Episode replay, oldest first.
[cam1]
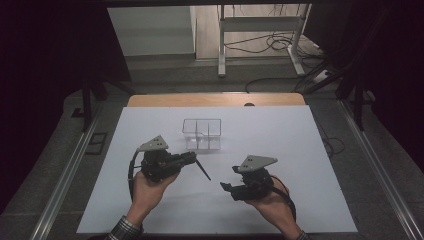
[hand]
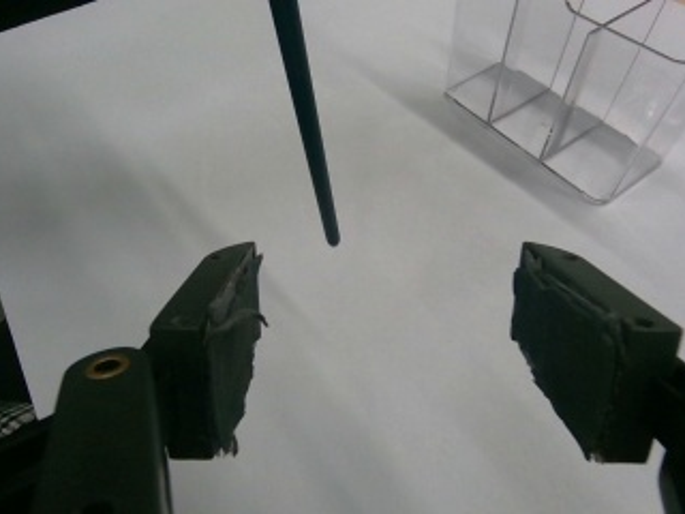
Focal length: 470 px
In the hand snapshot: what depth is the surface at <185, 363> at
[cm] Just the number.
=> 7.0
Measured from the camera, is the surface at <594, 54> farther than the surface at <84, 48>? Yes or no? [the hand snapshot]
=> No
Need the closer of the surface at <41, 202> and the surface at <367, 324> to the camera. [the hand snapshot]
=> surface at <367, 324>
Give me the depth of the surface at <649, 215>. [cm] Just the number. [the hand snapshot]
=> 24.5
